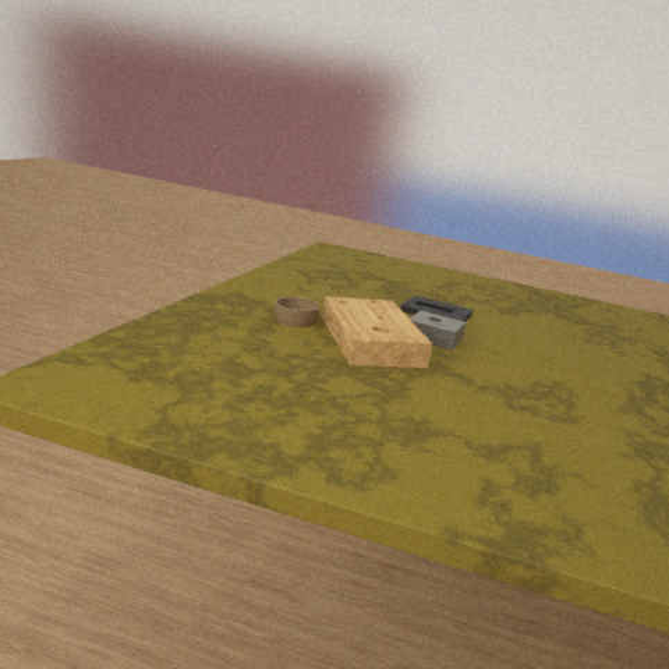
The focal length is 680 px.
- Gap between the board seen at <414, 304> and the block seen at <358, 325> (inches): 3.1
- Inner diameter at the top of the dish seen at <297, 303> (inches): 2.6
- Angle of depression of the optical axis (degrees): 19
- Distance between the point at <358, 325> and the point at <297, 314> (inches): 4.6
